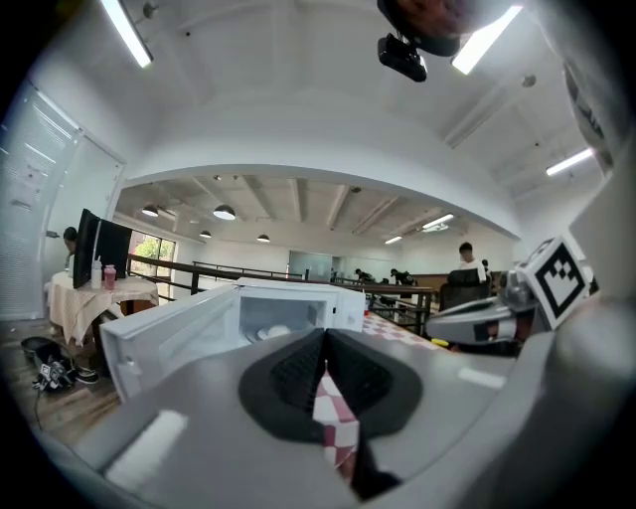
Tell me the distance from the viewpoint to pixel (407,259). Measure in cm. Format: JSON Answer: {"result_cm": 464}
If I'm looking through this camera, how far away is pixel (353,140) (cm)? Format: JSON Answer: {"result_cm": 162}
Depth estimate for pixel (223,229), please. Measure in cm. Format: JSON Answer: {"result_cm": 446}
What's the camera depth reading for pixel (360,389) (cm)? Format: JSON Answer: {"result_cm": 7}
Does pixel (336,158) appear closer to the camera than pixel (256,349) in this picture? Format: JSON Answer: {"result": false}
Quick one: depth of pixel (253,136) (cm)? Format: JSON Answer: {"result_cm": 152}
